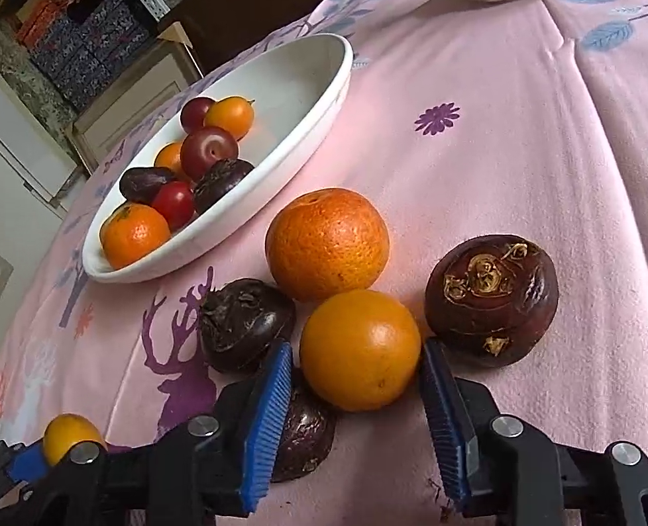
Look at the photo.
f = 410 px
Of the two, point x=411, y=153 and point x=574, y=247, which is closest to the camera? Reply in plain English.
Of point x=411, y=153 and point x=574, y=247, the lower depth value goes to point x=574, y=247.
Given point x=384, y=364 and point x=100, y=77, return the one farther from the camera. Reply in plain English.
Of the pair point x=384, y=364 and point x=100, y=77, the one farther out is point x=100, y=77.
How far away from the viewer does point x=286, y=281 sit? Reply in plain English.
The camera is separated from point x=286, y=281 by 146 mm.
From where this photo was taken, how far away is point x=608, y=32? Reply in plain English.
The camera is separated from point x=608, y=32 by 158 mm.
